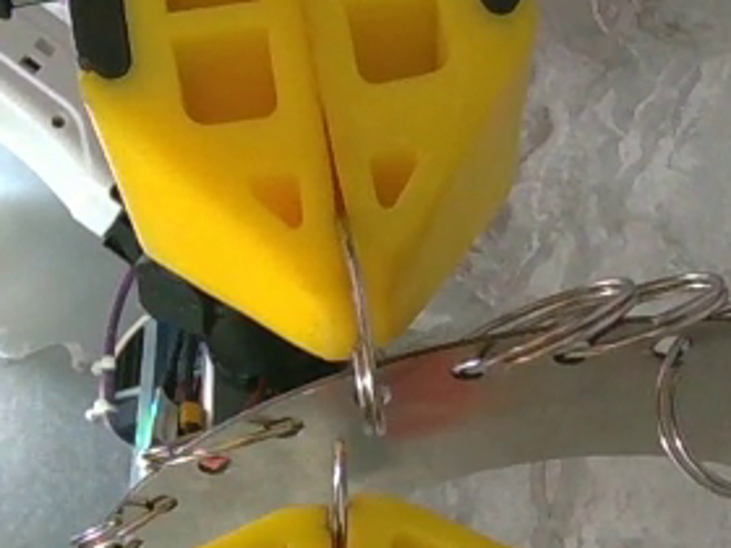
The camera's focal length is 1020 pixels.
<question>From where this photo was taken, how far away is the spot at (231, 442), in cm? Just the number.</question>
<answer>13.9</answer>
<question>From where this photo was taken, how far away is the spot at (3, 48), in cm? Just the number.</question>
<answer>40.3</answer>
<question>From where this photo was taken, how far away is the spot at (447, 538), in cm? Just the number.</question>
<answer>8.5</answer>
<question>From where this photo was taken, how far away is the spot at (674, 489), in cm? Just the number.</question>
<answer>43.0</answer>
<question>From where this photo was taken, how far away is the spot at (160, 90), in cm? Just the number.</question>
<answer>10.6</answer>
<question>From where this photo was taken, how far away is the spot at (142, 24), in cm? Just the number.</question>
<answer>10.7</answer>
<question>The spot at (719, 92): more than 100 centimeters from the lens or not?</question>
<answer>no</answer>
